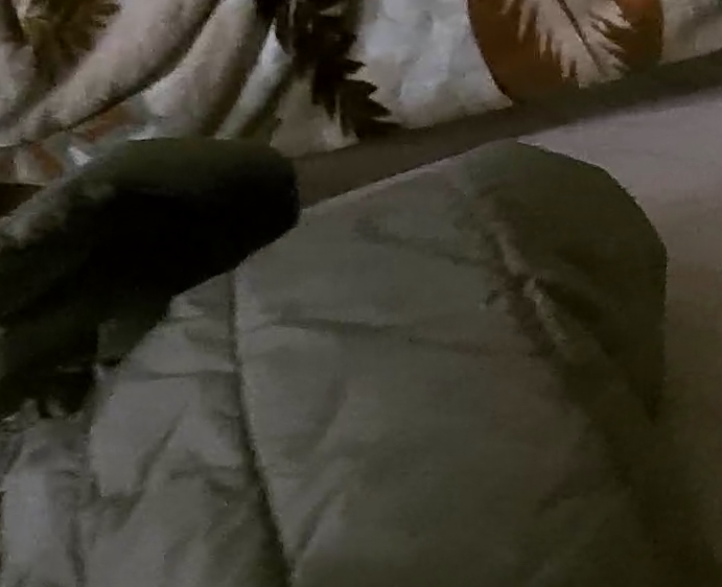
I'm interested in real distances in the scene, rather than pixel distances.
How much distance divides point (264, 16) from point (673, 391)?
0.307 m

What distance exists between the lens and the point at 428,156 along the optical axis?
16.01 inches

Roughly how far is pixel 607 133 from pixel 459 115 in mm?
89

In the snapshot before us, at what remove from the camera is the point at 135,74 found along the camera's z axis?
14.99 inches

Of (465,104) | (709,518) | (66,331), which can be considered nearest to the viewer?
(709,518)

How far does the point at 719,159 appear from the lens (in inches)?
11.88

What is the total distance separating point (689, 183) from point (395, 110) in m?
0.177

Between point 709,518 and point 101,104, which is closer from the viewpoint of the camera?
point 709,518

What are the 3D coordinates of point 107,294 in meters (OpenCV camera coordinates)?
(-0.095, -0.003, 0.230)

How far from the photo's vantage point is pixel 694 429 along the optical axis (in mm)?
203

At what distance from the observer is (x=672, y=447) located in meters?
0.202

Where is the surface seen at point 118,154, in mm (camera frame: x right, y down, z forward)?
(-87, -54, 220)

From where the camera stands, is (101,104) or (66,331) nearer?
(66,331)

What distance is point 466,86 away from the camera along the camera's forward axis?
0.368 meters

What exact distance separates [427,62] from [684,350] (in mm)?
227

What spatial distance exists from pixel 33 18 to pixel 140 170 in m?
0.272

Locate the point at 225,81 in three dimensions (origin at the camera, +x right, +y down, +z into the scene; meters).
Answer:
(-0.083, -0.132, 0.375)

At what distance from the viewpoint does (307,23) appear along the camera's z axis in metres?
0.363

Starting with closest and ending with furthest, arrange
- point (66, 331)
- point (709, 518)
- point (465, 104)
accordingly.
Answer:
point (709, 518)
point (66, 331)
point (465, 104)

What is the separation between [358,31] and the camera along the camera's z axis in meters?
0.367

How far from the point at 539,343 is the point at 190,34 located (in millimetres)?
331

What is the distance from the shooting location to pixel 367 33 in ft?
1.203
